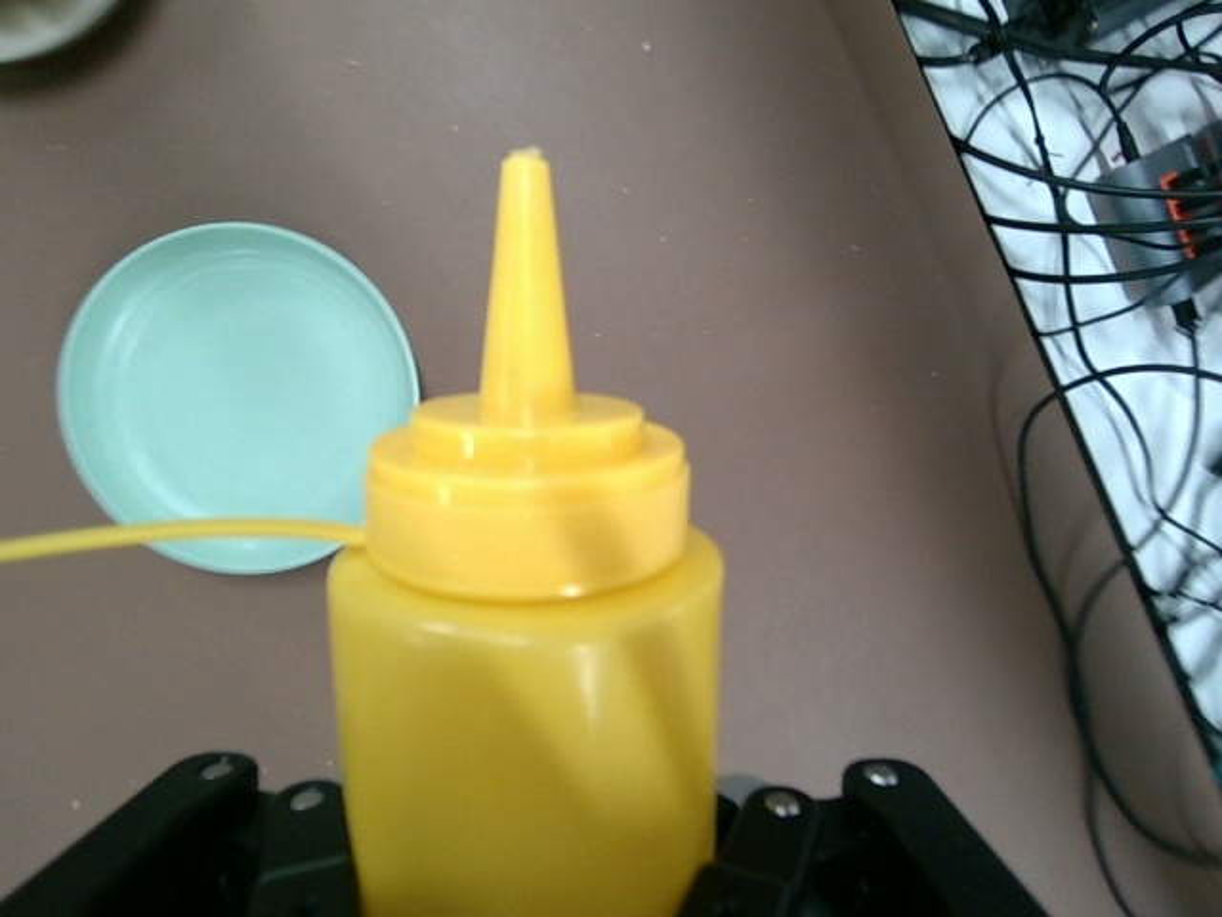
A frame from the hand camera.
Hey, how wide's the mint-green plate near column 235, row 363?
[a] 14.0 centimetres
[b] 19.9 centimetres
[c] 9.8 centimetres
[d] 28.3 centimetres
[b] 19.9 centimetres
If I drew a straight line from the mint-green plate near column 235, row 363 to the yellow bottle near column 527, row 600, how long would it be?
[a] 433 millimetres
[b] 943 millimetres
[a] 433 millimetres
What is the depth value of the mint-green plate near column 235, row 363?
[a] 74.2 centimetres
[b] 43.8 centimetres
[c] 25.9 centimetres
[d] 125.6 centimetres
[b] 43.8 centimetres
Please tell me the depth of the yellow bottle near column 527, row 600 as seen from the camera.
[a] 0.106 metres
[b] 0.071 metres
[b] 0.071 metres
